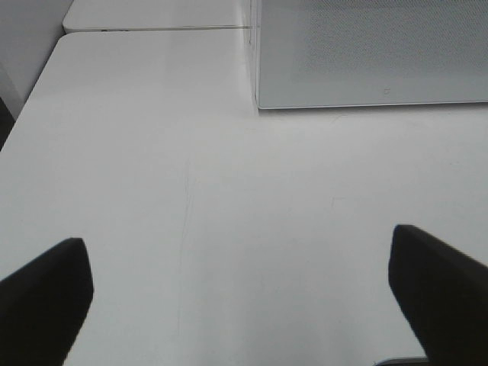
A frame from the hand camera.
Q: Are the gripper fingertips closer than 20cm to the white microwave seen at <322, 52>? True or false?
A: False.
